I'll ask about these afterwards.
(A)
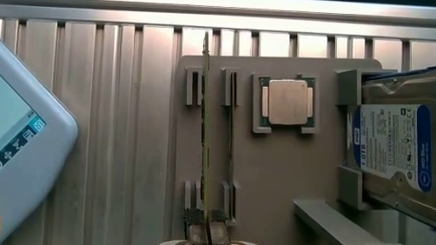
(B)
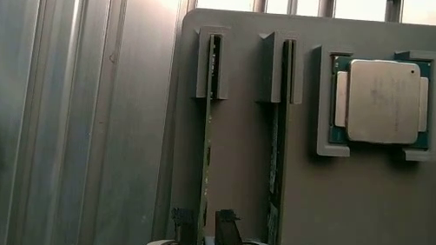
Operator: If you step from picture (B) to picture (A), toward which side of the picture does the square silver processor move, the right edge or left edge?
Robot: left edge
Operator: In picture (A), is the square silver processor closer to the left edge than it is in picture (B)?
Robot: yes
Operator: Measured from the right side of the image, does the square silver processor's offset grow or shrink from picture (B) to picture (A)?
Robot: grow
